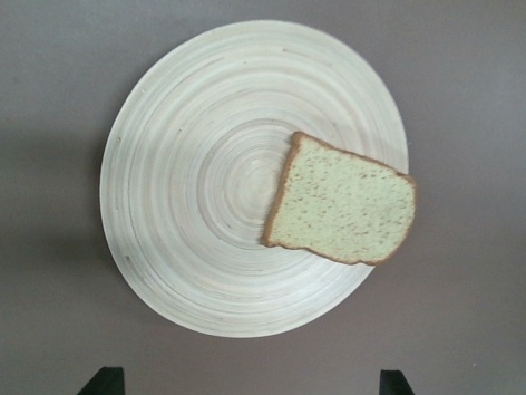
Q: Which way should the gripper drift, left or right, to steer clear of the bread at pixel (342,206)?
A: Left.
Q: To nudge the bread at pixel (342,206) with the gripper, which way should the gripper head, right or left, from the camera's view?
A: Right.
